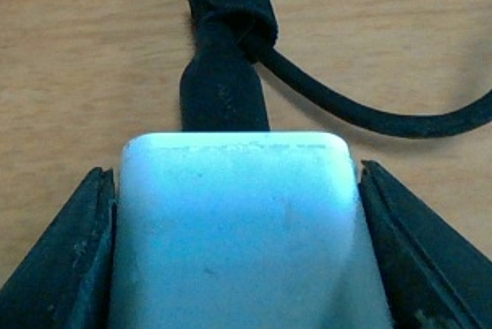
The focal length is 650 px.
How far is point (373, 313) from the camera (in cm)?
7.9
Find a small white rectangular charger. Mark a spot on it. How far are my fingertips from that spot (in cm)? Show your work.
Where the fingertips would meet: at (221, 205), depth ~ 10.2 cm
Small white rectangular charger: at (238, 320), depth ~ 7.9 cm
Ahead = object depth - fingertip depth = 7.9 - 10.2 = -2.3 cm
Right of the fingertips ~ 0.0 cm
Down from the fingertips ~ 0.9 cm
Distance = sqrt(ahead**2 + right**2 + down**2) = sqrt((-2.3)**2 + 0.0**2 + 0.9**2) = 2.5 cm
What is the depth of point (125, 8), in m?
0.163
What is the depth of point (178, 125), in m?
0.135
